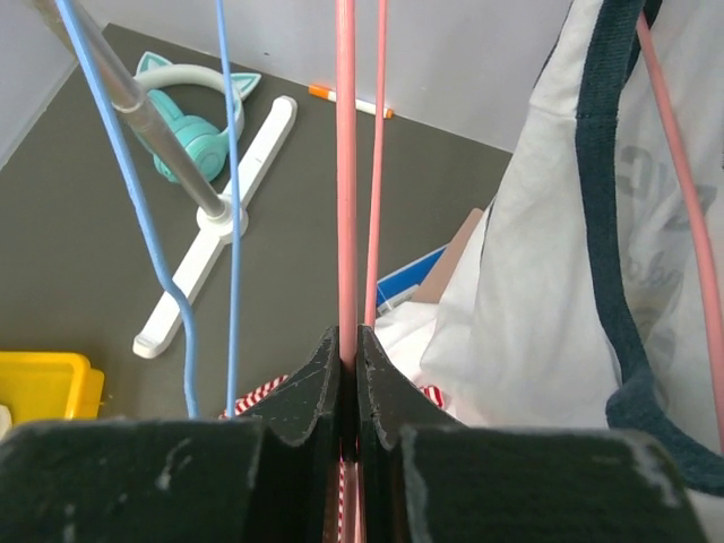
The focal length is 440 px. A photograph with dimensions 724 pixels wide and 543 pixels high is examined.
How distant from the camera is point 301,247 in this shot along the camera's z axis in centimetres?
55.3

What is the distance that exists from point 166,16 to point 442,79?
1.328ft

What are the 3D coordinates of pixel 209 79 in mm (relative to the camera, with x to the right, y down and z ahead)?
(-209, -269, 605)

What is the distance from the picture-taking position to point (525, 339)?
0.247 meters

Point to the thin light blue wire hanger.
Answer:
(232, 170)

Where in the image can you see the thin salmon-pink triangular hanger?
[345,170]

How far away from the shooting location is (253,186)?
57.2 cm

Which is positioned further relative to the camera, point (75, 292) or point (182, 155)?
point (75, 292)

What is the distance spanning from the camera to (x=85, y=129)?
62.4cm

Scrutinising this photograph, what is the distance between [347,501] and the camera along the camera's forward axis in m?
0.105

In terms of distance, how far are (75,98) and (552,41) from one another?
64.3 centimetres

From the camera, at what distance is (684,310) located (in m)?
0.171

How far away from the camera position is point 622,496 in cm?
3.0

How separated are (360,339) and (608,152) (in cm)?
14.4

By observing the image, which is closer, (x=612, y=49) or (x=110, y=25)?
(x=612, y=49)

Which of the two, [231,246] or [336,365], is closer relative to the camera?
[336,365]

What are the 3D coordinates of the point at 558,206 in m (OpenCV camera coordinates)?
(0.098, -0.034, 0.220)

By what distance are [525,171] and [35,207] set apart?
64.1 cm

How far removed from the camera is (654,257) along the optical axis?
20.9 centimetres
